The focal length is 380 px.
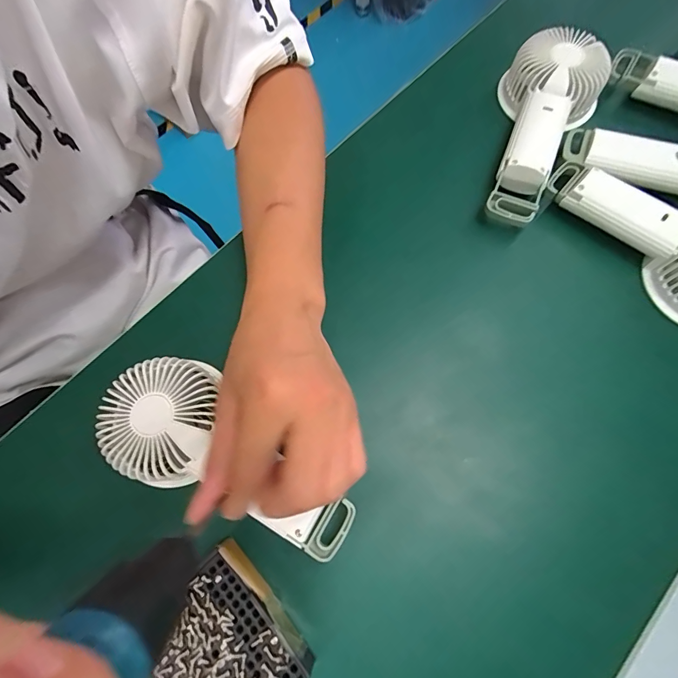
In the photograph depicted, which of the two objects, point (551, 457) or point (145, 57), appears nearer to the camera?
point (145, 57)

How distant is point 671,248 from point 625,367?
0.509 ft

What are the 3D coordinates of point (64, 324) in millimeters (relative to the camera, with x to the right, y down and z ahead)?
(-250, -13, 345)

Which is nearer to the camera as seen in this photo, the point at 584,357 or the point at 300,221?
the point at 300,221

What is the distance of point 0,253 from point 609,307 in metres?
0.49

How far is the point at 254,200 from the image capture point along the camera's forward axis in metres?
0.28

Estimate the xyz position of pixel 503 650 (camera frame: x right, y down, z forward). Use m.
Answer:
(0.250, 0.473, 0.575)

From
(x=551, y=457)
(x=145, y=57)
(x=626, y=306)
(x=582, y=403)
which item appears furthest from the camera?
(x=551, y=457)

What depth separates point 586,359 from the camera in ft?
1.36

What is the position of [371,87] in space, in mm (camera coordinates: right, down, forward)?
(136, -1050, 1580)

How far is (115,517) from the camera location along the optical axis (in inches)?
11.55

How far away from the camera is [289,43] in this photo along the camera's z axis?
28.8 centimetres

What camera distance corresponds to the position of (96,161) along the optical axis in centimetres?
25.9

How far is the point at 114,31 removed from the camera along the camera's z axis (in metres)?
0.22

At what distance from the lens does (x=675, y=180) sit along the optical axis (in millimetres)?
313

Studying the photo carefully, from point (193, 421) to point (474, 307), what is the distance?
38.3 cm

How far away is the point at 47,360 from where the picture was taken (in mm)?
350

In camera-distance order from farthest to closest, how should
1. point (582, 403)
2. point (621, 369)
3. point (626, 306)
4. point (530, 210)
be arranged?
point (582, 403), point (621, 369), point (626, 306), point (530, 210)

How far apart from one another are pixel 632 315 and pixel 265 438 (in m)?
0.35

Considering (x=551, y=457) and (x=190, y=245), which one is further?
(x=551, y=457)

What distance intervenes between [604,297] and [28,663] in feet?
1.40

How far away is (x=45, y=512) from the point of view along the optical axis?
27.5cm

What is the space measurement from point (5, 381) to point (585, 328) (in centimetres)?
56.3
